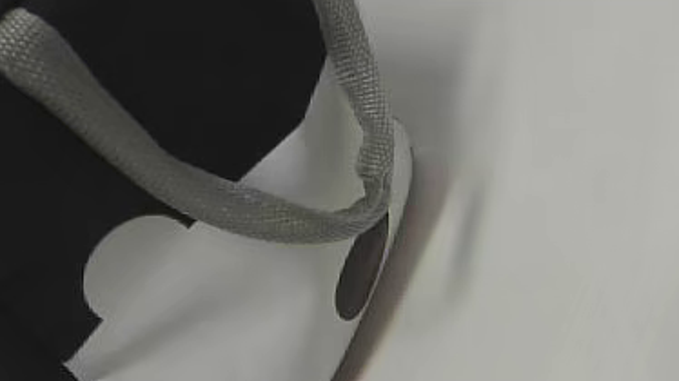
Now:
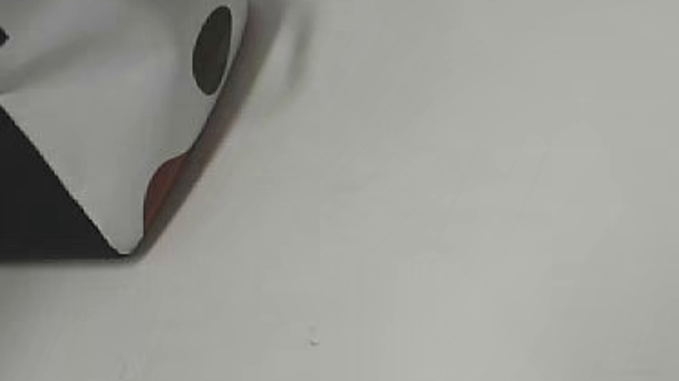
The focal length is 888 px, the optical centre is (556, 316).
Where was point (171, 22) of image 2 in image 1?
[308, 264]
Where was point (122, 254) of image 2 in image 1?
out of view
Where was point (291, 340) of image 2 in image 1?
out of view
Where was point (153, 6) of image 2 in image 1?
[287, 249]
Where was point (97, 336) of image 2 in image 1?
out of view
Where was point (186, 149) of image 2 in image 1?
out of view
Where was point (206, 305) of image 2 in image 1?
out of view
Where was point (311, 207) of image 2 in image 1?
out of view
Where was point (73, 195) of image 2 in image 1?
out of view
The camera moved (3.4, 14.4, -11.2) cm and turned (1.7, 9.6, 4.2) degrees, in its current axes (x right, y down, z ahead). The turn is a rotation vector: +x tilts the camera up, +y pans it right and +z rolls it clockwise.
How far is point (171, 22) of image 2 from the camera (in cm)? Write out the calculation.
Match in image 1: (308, 264)
Lens distortion: small
Without the rotation = (308, 264) rotated by (-1.7, -9.6, -4.2) degrees = (136, 313)
Parallax in y = 313 - 22 = 291 px
Pixels from centre = 313 - 316 = -3 px
Depth = (focal length * move down - pixels from centre * move ahead) / parallax = (888 * 14.4 - (-3) * (-11.2)) / 291 = (12787.2 - 33.6) / 291 = 12753.6 / 291 = 43.8 cm
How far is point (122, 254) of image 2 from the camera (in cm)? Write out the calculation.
Match in image 1: out of view, so can't triangulate
Estimated depth: about 44.5 cm
